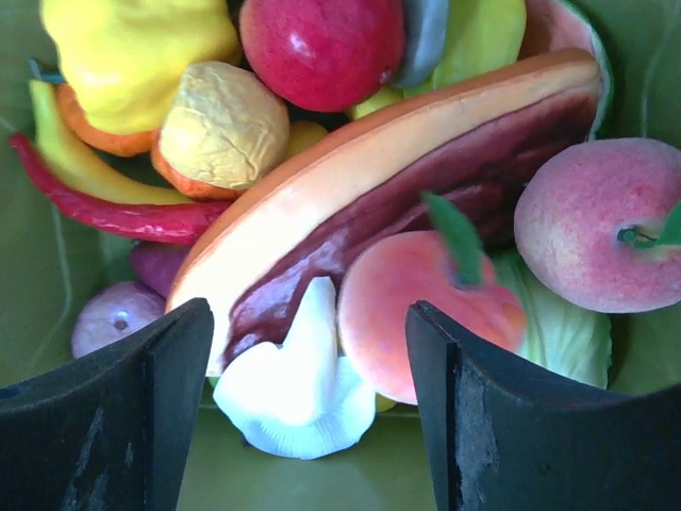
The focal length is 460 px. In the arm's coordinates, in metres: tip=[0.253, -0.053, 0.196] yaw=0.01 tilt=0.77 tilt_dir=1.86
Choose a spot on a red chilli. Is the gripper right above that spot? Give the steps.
Red chilli: at (175, 224)
Where the gripper would land: (343, 281)
Gap right in the image ≈ -0.113 m
Gap up in the image ≈ 0.019 m
Image right, in the arm's axes = (cos(yaw), sin(yaw)) = (cos(0.01), sin(0.01)) = (1.000, 0.010)
Image up, in the arm's axes = (-sin(yaw), cos(yaw)) = (-0.010, 1.000)
Move = gap right × image right + gap up × image up = -0.113 × (1.000, 0.010) + 0.019 × (-0.010, 1.000) = (-0.113, 0.018) m
Target = tip + move = (0.253, -0.053) + (-0.113, 0.018) = (0.140, -0.035) m
Length of the move = √((-0.113)² + 0.018²) = 0.114 m
Lined up (within 0.02 m)? 0.114 ≥ 0.02, so no
